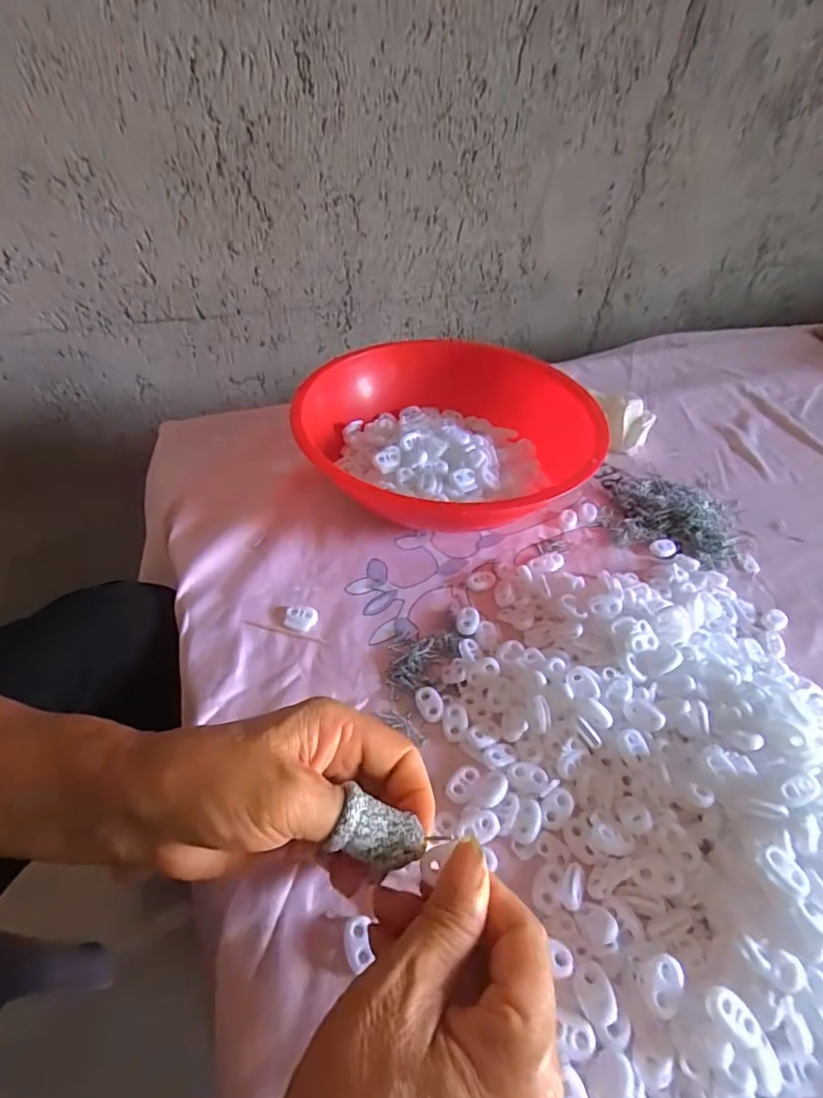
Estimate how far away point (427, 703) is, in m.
0.34
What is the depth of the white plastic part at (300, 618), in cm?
38.3
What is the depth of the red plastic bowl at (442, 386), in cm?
48.4
